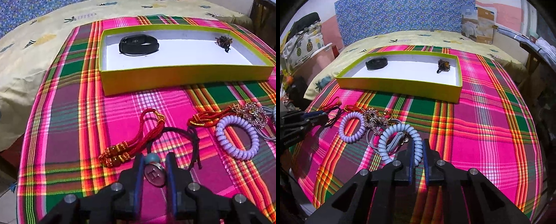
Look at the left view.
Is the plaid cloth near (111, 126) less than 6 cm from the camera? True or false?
false
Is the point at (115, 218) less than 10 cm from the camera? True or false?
true
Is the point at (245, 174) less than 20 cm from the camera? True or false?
true
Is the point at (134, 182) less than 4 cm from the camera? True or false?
false
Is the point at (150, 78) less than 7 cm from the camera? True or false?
false
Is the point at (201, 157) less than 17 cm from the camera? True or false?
true
